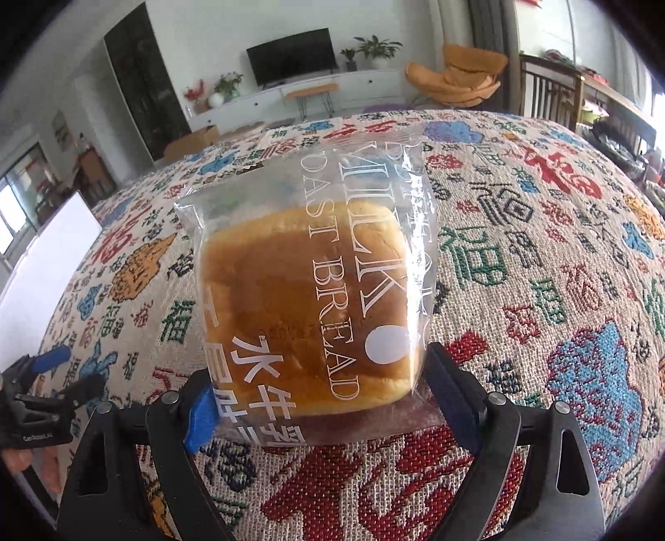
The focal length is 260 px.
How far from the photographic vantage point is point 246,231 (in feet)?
0.282

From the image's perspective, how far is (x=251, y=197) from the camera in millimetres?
91

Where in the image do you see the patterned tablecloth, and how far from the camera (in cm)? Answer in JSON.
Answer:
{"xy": [540, 291], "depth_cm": 12.2}

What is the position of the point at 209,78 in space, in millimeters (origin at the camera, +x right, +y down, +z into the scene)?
(-1354, -2230, 2030)

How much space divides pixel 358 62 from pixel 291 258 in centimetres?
285.7

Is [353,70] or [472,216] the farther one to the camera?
[353,70]

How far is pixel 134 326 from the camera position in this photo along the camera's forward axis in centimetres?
17.2

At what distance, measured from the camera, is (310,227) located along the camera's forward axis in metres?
0.084

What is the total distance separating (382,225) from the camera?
8.3cm

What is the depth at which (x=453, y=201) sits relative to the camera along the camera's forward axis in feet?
0.627

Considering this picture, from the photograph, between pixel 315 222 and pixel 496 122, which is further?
pixel 496 122

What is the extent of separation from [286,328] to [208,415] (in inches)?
1.71

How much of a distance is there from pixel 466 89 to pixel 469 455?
5.982ft

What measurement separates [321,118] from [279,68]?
2.700 feet

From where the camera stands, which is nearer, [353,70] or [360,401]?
[360,401]

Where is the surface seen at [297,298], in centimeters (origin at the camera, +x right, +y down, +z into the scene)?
(-1.0, 0.7, 8.2)

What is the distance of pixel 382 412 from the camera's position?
0.086 metres

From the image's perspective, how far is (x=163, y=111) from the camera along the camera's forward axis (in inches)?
85.03
